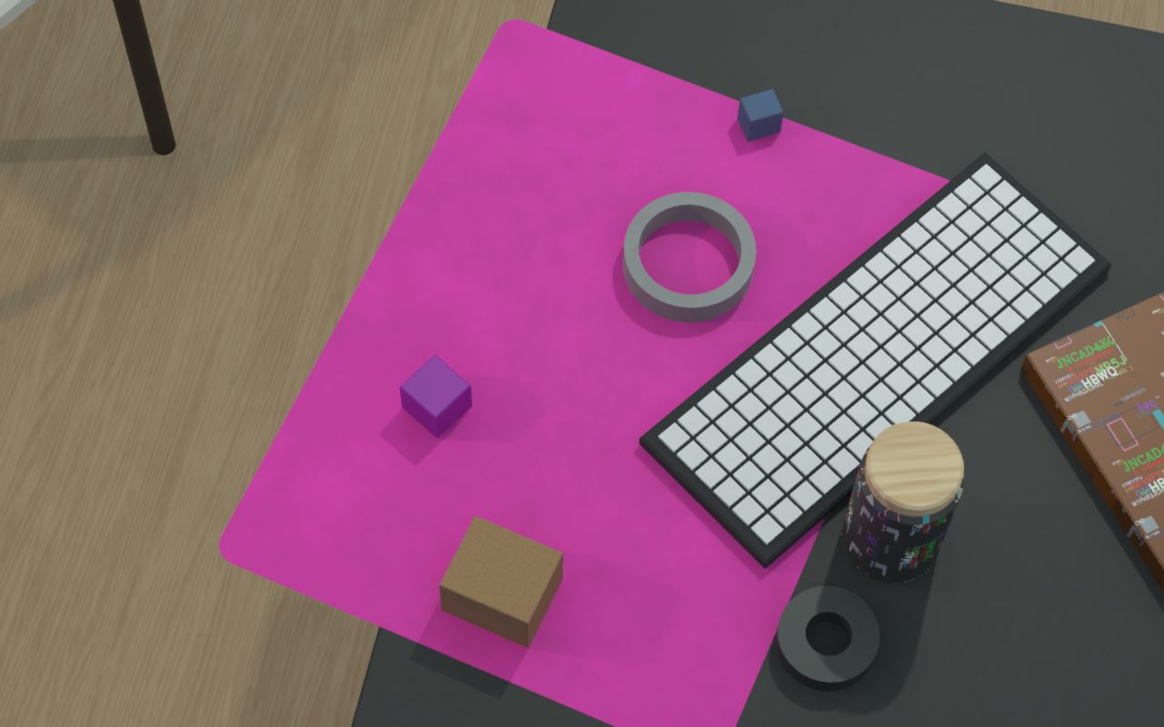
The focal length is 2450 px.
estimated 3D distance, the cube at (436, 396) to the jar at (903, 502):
35cm
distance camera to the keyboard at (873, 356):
177cm
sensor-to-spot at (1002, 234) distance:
182cm
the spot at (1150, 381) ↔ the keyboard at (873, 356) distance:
20cm
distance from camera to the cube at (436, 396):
173cm
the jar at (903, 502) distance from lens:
160cm
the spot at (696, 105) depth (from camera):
189cm
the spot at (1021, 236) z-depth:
182cm
